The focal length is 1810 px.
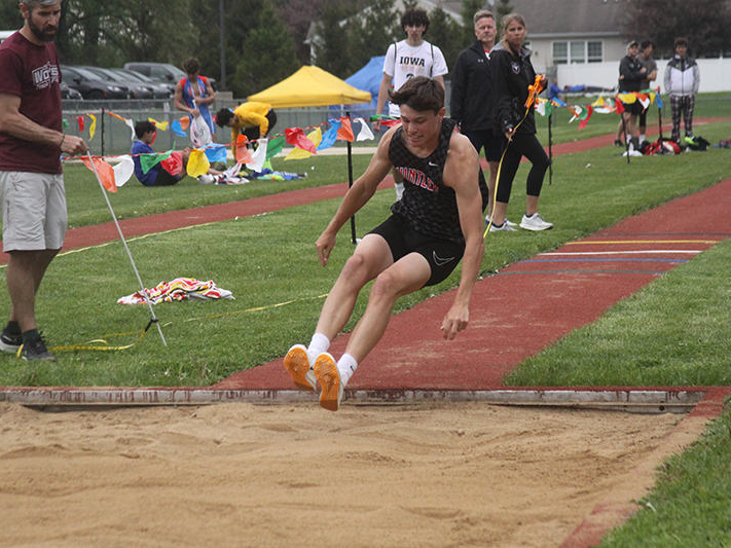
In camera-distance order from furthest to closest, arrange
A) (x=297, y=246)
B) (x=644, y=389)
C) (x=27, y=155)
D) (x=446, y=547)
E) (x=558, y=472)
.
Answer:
1. (x=297, y=246)
2. (x=27, y=155)
3. (x=644, y=389)
4. (x=558, y=472)
5. (x=446, y=547)

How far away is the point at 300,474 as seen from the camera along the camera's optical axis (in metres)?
7.37

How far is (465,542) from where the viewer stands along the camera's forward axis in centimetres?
604

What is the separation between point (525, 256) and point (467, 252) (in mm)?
8703

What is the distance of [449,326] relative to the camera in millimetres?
8596

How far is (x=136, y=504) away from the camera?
6.84m

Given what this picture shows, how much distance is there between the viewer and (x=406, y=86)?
8823 mm

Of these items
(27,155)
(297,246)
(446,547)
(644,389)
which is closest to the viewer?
(446,547)

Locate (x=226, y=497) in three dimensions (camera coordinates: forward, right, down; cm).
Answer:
(693, -53, 85)

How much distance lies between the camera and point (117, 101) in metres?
52.7

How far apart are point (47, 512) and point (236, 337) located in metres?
5.22

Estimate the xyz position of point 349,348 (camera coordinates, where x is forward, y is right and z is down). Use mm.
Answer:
(8926, -81, 365)

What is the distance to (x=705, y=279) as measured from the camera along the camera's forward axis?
1451 cm

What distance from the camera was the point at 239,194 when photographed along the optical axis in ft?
97.4

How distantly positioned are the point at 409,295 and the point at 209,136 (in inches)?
810

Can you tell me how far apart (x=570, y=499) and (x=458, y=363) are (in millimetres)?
4076

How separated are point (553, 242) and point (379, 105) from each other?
2.36 m

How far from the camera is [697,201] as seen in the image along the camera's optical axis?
960 inches

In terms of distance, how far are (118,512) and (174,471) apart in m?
0.86

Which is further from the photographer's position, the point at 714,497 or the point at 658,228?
the point at 658,228

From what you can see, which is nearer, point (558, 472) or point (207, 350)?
point (558, 472)

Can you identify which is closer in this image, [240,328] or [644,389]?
[644,389]

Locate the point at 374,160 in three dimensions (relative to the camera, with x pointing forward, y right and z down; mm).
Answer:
(9719, 50, -607)
